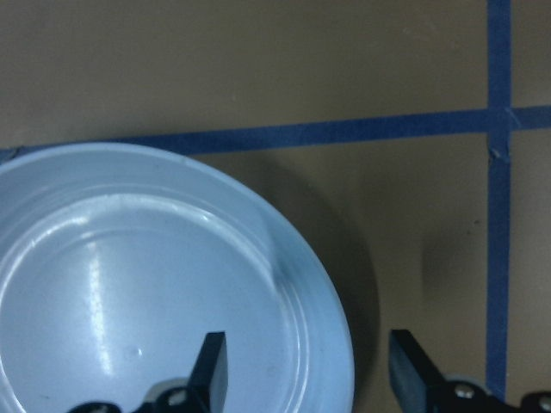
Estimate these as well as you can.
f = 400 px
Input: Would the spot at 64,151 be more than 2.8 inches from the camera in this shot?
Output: Yes
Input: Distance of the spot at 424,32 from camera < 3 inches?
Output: No
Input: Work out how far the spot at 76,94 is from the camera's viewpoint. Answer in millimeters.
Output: 176 millimeters
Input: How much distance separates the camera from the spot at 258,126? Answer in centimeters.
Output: 17.5 centimeters
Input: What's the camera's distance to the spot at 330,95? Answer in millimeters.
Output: 173 millimeters
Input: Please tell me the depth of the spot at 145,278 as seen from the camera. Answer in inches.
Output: 7.3 inches
